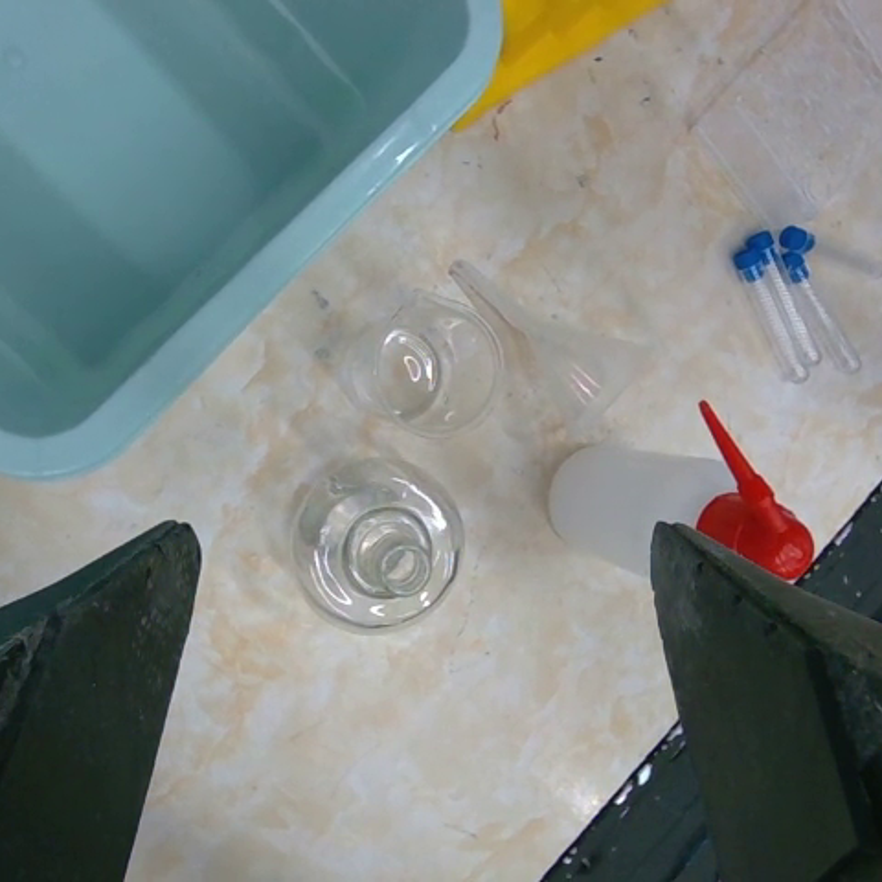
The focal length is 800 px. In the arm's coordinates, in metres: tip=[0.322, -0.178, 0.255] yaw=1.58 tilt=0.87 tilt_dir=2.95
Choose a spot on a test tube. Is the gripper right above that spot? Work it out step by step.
Test tube: at (746, 261)
Going straight down, the gripper lands at: (301, 471)
Gap right in the picture ≈ 0.246 m
Gap up in the picture ≈ 0.115 m
Picture right, in the arm's axes = (cos(yaw), sin(yaw)) = (cos(1.58), sin(1.58)) = (-0.009, 1.000)
Picture up, in the arm's axes = (-sin(yaw), cos(yaw)) = (-1.000, -0.009)
Move = gap right × picture right + gap up × picture up = 0.246 × (-0.009, 1.000) + 0.115 × (-1.000, -0.009) = (-0.117, 0.245) m
Goal = tip + move = (0.322, -0.178) + (-0.117, 0.245) = (0.205, 0.067) m
Distance to move = √((-0.117)² + 0.245²) = 0.272 m
Lined up (within 0.02 m)? 0.272 ≥ 0.02, so no
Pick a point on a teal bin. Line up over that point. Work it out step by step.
Teal bin: at (26, 184)
Going straight down, the gripper lands at: (301, 471)
Gap right in the picture ≈ -0.120 m
Gap up in the picture ≈ 0.125 m
Picture right, in the arm's axes = (cos(yaw), sin(yaw)) = (cos(1.58), sin(1.58)) = (-0.009, 1.000)
Picture up, in the arm's axes = (-sin(yaw), cos(yaw)) = (-1.000, -0.009)
Move = gap right × picture right + gap up × picture up = -0.120 × (-0.009, 1.000) + 0.125 × (-1.000, -0.009) = (-0.124, -0.121) m
Goal = tip + move = (0.322, -0.178) + (-0.124, -0.121) = (0.198, -0.299) m
Distance to move = √((-0.124)² + (-0.121)²) = 0.173 m
Lined up already (within 0.02 m)? 0.173 ≥ 0.02, so no
